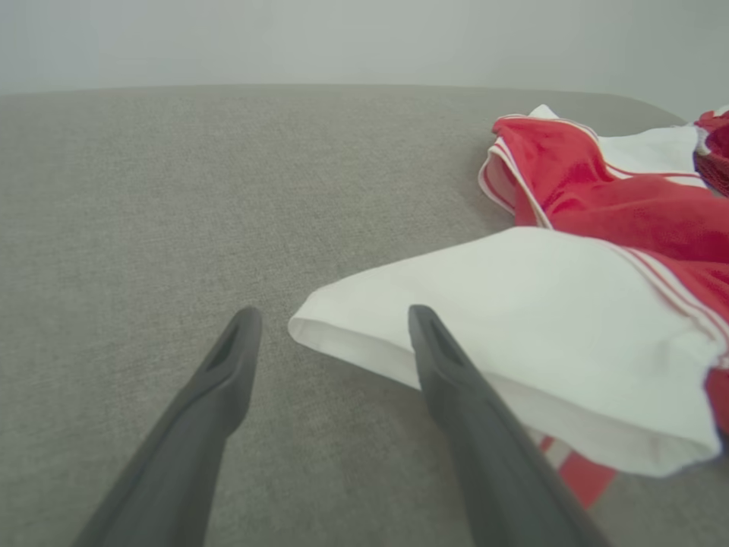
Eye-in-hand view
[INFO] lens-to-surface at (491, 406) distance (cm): 7.2
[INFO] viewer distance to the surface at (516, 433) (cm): 6.6
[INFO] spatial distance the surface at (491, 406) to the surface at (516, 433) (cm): 0.7
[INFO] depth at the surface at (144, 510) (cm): 5.0
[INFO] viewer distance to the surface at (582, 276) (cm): 12.4
